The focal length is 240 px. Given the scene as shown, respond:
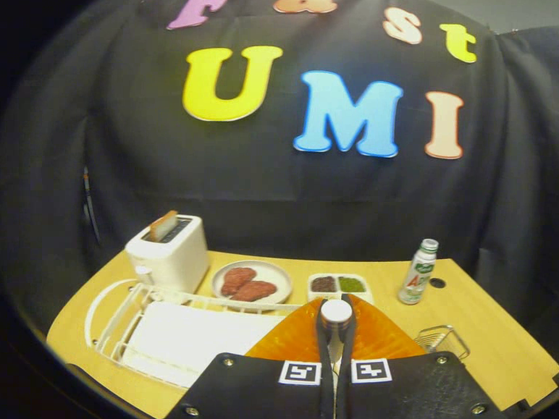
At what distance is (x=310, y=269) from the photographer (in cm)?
68.6

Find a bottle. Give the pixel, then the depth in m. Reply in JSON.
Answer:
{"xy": [417, 272], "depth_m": 0.459}

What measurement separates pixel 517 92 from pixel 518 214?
2.107 feet

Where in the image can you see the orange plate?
(374, 336)

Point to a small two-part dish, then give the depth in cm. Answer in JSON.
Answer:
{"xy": [339, 286], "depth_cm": 57.0}

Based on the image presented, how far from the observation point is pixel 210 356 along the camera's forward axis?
34.0cm

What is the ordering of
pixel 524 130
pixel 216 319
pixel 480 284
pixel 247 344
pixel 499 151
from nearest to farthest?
pixel 247 344 → pixel 216 319 → pixel 524 130 → pixel 499 151 → pixel 480 284

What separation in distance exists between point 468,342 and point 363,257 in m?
0.563

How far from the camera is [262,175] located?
29.71 inches

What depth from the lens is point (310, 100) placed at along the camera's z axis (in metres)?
0.681

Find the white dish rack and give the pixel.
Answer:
[118, 320]

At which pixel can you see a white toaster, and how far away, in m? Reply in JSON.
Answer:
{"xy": [169, 253], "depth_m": 0.438}

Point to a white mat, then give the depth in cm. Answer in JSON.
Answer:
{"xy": [195, 340], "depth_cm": 37.4}

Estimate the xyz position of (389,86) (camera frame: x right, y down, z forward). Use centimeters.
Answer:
(35.2, -49.7, 65.4)

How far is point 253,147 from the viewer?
72.8cm

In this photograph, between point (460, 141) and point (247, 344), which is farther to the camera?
point (460, 141)

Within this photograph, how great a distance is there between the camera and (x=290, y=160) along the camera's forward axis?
0.741 m

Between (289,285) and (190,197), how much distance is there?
18.23 inches

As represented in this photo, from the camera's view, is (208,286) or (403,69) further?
(403,69)

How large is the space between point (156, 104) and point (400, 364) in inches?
36.01

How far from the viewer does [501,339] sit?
269 mm

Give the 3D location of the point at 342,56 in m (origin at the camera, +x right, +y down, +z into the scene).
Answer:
(0.173, -0.596, 0.627)

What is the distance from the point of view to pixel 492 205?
71.6 cm
